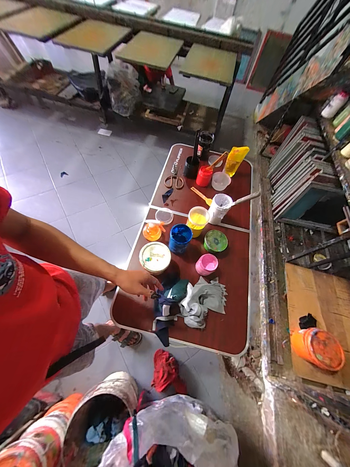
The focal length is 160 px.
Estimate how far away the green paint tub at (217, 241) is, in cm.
82.2
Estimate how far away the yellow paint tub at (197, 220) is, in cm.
81.0
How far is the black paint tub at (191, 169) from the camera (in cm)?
101.0
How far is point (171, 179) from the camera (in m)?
1.016
